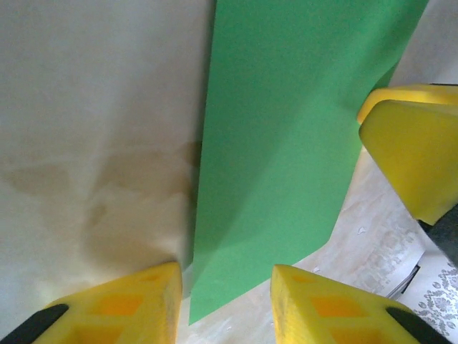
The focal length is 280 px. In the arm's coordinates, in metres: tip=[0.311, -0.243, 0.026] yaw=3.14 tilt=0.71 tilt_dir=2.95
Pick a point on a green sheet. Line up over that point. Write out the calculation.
Green sheet: at (296, 66)
Going straight down, the gripper lands at: (207, 257)
Gap right in the picture ≈ 0.034 m
Gap up in the picture ≈ 0.061 m
Picture right, in the arm's axes = (cos(yaw), sin(yaw)) = (cos(3.14), sin(3.14)) = (-1.000, 0.002)
Picture up, in the arm's axes = (-sin(yaw), cos(yaw)) = (-0.002, -1.000)
Move = gap right · picture right + gap up · picture up = 0.034 · (-1.000, 0.002) + 0.061 · (-0.002, -1.000) = (-0.034, -0.061) m
Goal = tip + move = (0.311, -0.243) + (-0.034, -0.061) = (0.277, -0.304) m
Distance to move = √((-0.034)² + (-0.061)²) = 0.070 m
Already lined up (within 0.02 m)? 0.070 ≥ 0.02, so no
